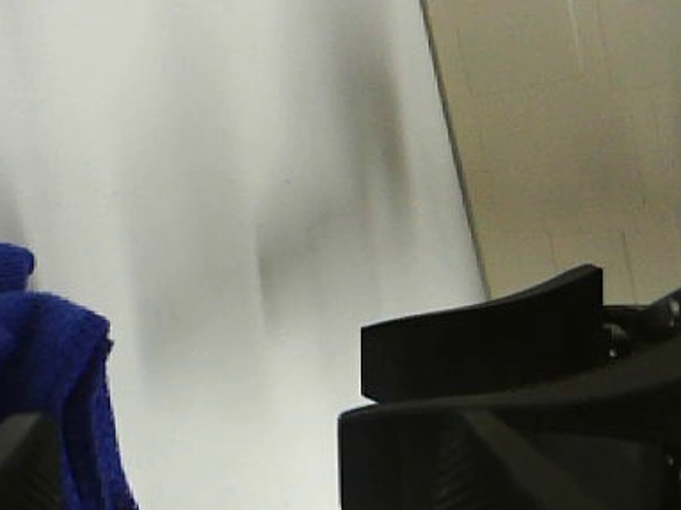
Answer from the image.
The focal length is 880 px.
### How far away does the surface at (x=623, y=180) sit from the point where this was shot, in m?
0.363 m

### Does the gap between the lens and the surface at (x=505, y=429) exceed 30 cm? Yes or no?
No

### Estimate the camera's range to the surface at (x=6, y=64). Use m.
0.225 m

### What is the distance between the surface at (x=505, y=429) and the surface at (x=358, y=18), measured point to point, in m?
0.266 m

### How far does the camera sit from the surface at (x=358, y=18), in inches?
13.9 in

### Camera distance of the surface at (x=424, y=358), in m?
0.255 m

